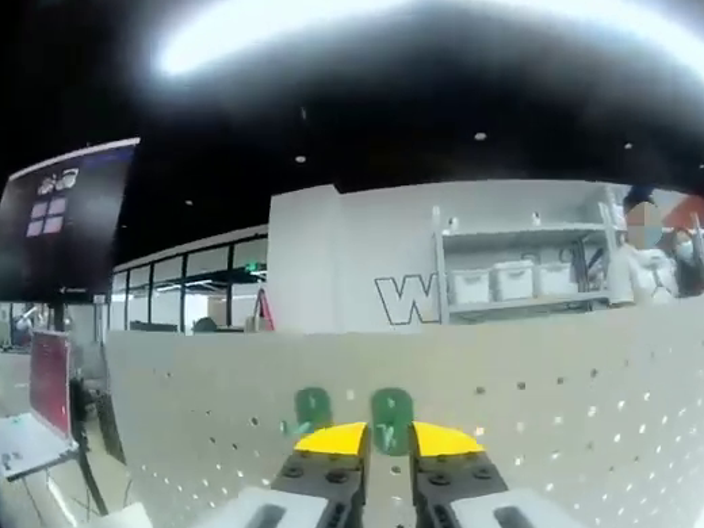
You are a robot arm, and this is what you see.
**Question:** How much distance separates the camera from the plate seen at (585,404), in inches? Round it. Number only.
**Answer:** 5

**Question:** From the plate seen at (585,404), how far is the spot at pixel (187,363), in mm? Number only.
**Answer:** 295

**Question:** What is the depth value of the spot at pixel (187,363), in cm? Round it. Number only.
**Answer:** 20

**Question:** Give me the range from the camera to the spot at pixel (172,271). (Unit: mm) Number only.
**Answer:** 4419

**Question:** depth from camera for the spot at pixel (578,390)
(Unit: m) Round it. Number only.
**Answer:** 0.12

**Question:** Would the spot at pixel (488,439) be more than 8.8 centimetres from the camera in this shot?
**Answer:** yes

